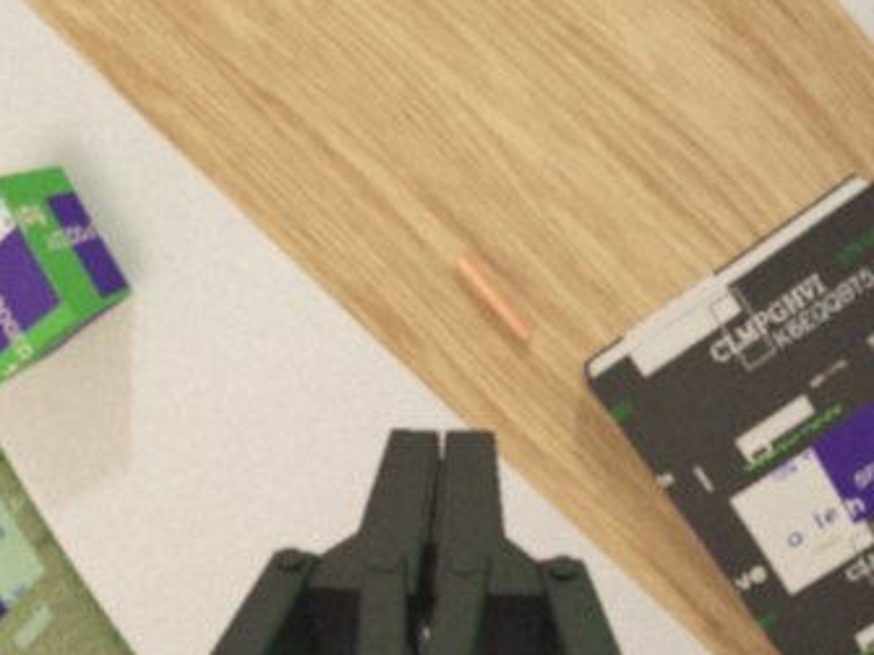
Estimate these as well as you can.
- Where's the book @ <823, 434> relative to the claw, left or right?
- Right
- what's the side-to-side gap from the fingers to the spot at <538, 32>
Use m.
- Right 0.027 m
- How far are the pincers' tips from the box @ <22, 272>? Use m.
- 0.241 m
